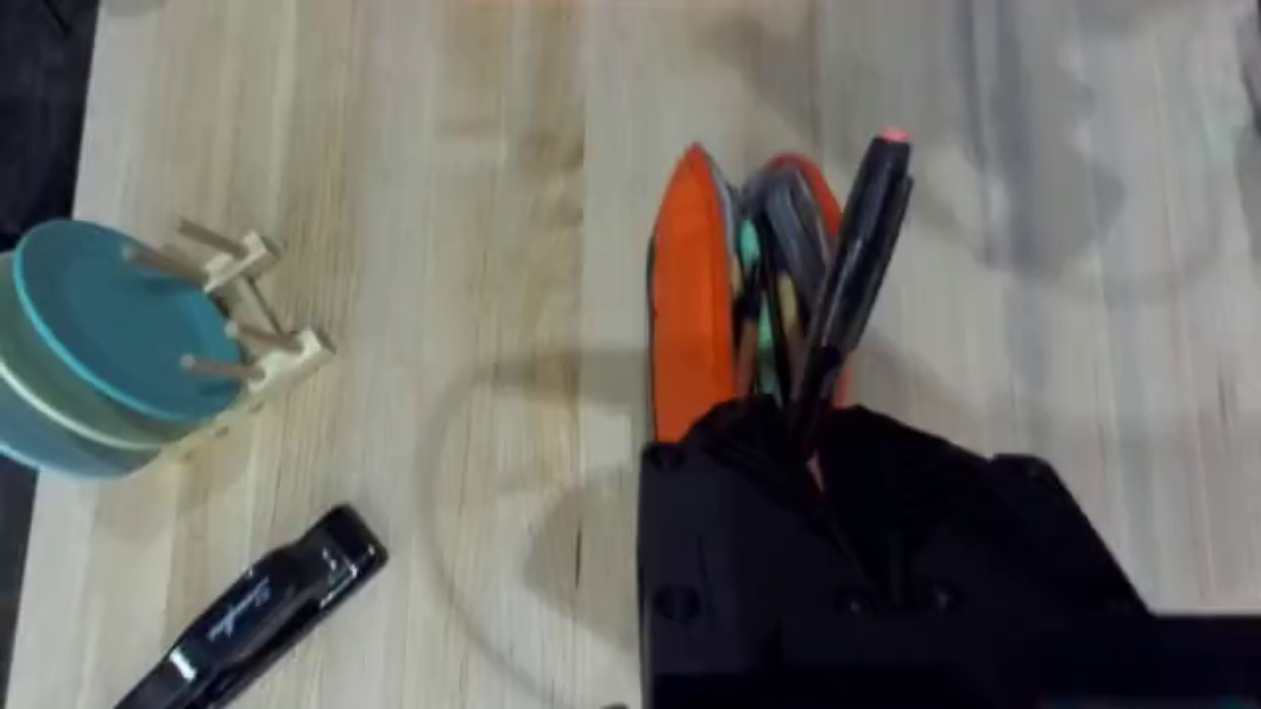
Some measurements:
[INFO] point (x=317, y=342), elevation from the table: 0.016 m
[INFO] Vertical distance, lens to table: 0.391 m
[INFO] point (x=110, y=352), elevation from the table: 0.096 m
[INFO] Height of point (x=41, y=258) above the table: 0.107 m
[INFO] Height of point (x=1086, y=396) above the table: 0.000 m
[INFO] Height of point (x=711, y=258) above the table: 0.092 m
